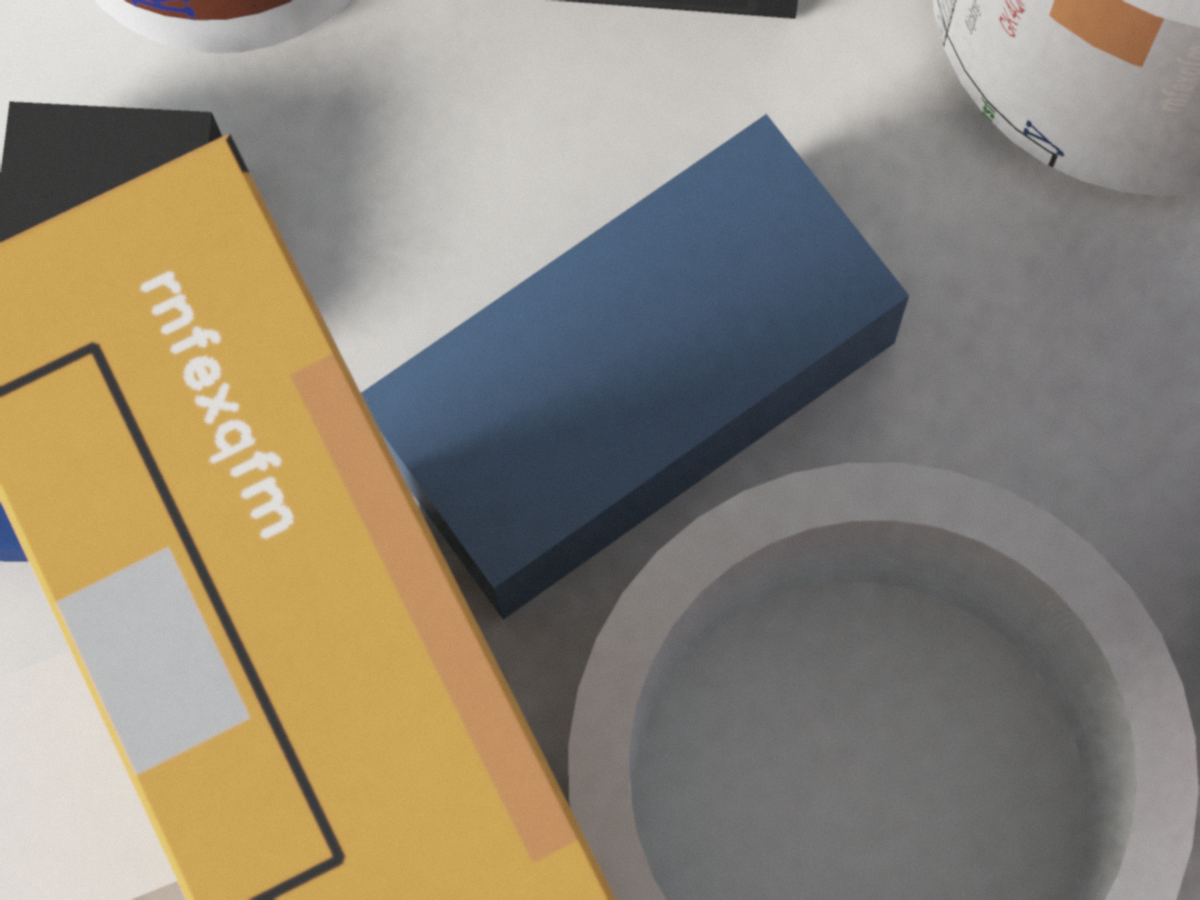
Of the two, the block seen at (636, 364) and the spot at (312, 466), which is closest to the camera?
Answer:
spot at (312, 466)
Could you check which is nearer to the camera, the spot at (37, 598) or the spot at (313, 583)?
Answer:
spot at (313, 583)
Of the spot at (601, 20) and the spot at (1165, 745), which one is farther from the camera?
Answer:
spot at (601, 20)
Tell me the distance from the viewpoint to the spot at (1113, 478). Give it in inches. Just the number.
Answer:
18.2
